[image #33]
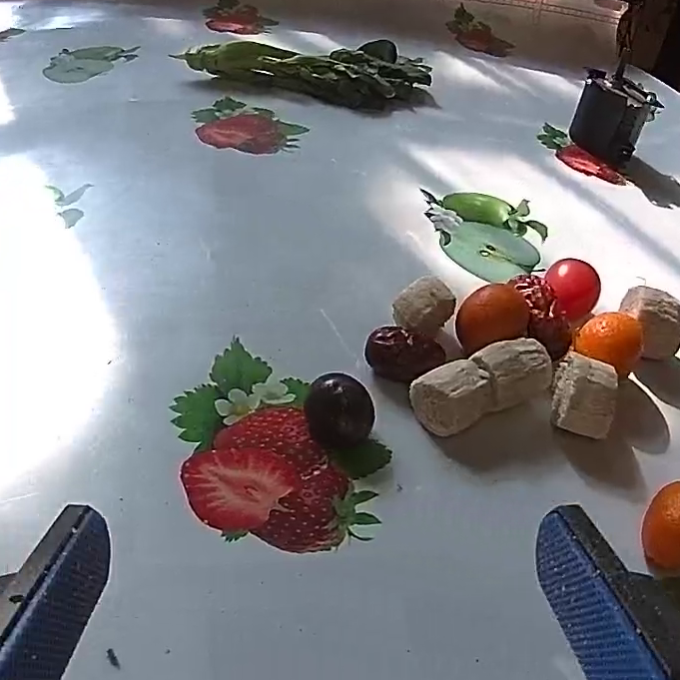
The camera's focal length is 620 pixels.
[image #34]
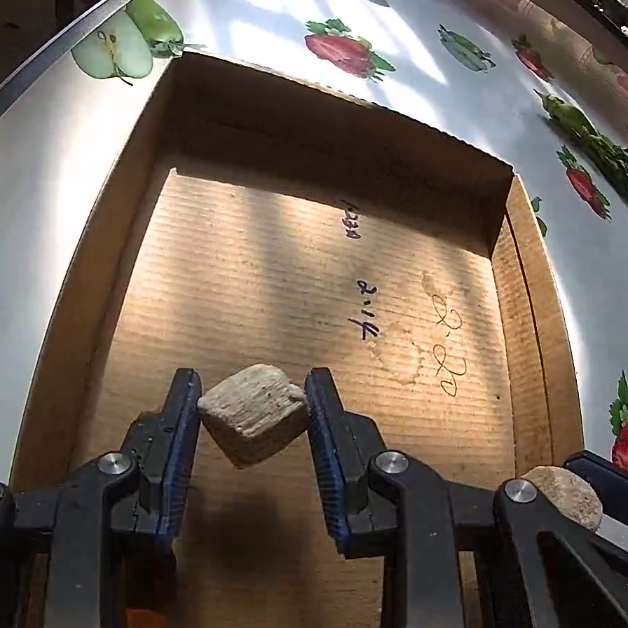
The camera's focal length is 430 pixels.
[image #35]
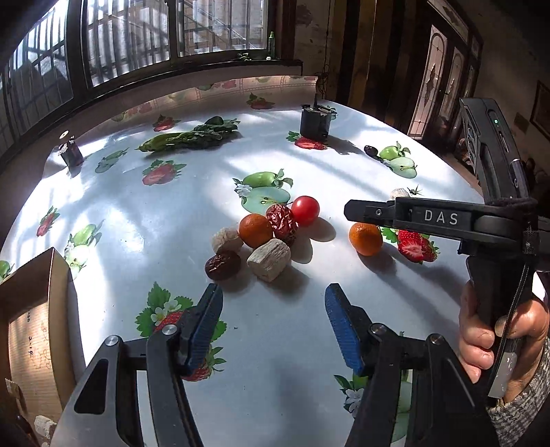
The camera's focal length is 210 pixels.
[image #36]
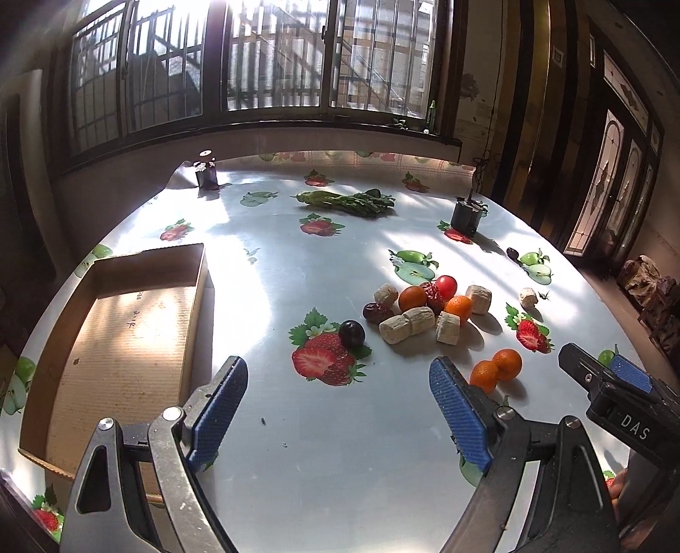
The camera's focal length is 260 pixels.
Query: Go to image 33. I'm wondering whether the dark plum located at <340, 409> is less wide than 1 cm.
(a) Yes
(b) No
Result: (b) No
